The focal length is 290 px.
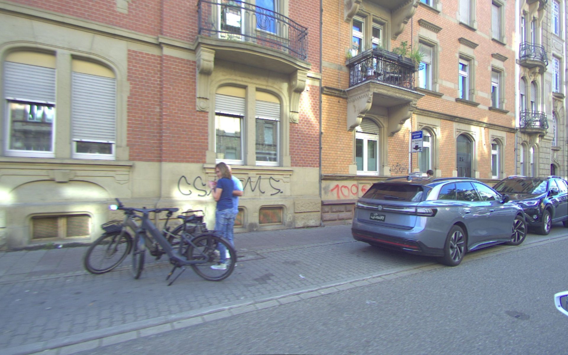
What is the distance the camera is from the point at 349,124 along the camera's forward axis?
958cm

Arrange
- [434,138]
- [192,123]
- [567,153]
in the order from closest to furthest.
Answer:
[192,123] → [434,138] → [567,153]

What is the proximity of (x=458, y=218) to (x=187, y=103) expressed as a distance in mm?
6290

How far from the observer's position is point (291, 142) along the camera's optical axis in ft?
28.0

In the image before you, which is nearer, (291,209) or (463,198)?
(463,198)

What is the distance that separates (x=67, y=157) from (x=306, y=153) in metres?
5.80

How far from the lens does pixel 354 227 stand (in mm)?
5723

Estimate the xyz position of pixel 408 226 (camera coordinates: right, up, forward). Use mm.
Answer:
(2081, -773, 4963)

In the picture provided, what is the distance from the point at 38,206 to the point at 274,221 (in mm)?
5273

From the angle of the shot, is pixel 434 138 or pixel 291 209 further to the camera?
pixel 434 138

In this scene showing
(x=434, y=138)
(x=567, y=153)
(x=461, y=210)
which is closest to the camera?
(x=461, y=210)

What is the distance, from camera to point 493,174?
1533 cm

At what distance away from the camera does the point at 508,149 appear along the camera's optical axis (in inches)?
618

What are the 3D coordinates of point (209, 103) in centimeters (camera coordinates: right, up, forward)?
(-194, 183, 735)

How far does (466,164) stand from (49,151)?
15.5m

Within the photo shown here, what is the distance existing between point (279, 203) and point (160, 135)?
349cm

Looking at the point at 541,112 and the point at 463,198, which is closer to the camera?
the point at 463,198

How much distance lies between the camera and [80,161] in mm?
6017

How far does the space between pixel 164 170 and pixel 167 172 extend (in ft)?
0.37

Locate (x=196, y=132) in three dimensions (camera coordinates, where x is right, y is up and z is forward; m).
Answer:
(-2.19, 1.10, 7.14)

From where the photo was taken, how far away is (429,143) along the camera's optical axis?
12.4 m

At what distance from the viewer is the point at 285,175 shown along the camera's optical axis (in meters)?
8.37

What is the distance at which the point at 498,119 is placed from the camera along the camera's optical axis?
1507cm
